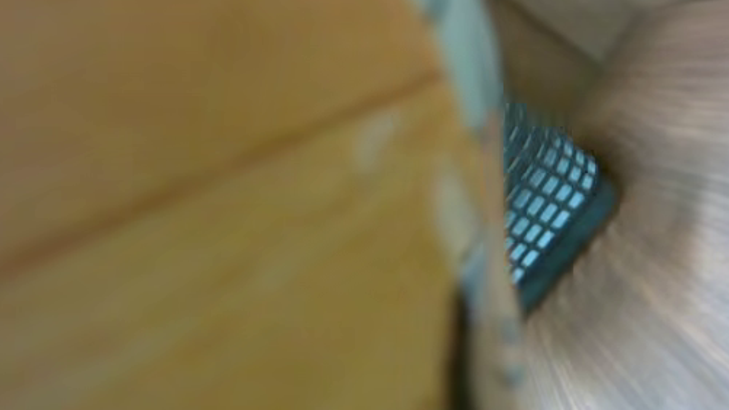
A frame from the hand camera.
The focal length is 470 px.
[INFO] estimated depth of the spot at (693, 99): 59 cm.
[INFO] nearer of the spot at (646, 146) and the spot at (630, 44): The spot at (646, 146).
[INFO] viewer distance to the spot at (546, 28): 90 cm.
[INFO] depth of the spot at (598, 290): 58 cm.
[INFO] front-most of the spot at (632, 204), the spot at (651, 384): The spot at (651, 384).
